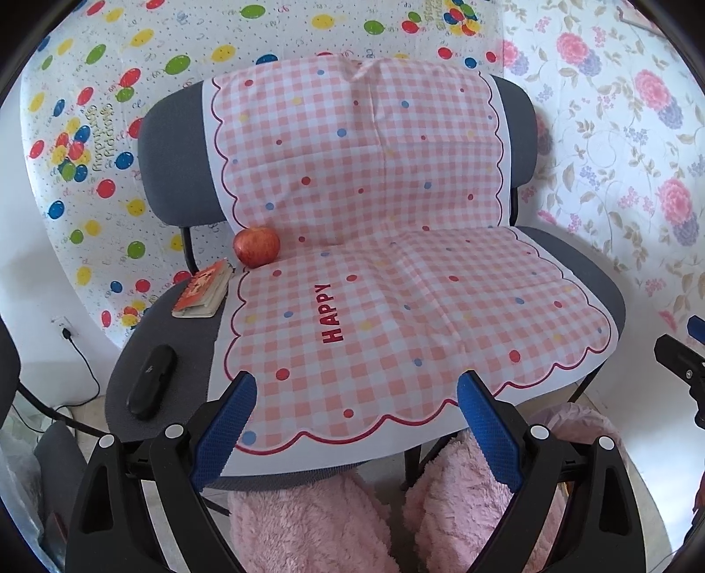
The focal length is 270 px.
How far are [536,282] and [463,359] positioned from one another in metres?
0.219

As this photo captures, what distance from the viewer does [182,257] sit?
53.6 centimetres

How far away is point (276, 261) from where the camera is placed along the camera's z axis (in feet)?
1.533

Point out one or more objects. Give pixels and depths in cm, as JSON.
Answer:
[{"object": "small book", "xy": [203, 296], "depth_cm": 34.5}, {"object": "apple", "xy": [257, 246], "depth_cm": 41.5}, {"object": "black case", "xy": [152, 381], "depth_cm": 23.3}, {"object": "pink checked cloth", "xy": [396, 282], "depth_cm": 38.6}]

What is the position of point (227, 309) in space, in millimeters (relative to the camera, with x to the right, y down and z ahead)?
(-183, 12, 360)

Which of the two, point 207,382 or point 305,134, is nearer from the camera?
point 207,382

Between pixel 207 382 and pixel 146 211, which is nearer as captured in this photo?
pixel 207 382

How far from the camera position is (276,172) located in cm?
39.2

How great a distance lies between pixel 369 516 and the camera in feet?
0.780

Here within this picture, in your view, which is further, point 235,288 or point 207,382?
point 235,288

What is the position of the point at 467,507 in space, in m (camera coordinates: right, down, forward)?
(0.123, 0.225, 0.215)

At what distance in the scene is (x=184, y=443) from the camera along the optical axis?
6.1 cm

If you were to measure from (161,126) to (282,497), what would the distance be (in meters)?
0.573

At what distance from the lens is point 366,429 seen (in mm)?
221

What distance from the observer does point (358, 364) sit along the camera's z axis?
270mm

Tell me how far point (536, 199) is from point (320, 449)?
0.878 meters

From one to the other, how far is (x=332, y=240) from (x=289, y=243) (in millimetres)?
81

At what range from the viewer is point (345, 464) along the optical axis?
205 mm
